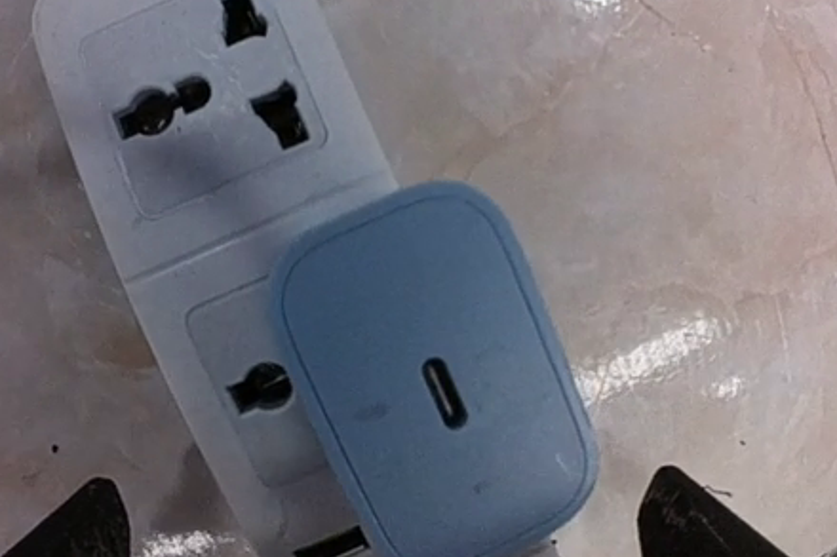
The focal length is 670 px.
- Suppose the wrist-camera picture is spun 180 degrees. Of the white power strip located at (174,134) or the light-blue USB-C charger plug located at (430,381), which ends up closer to the image's bottom?
- the white power strip
- Reading the scene right to left like a line of text, which comes first, the light-blue USB-C charger plug located at (430,381) or the white power strip located at (174,134)?
- the light-blue USB-C charger plug
- Suppose something hits the light-blue USB-C charger plug located at (430,381) on the side next to the white power strip located at (174,134). Does the light-blue USB-C charger plug located at (430,381) move left or right in the image?
- right
- With scissors working down from the picture's top, which of the white power strip located at (174,134) or the light-blue USB-C charger plug located at (430,381) do they reach first?
- the white power strip
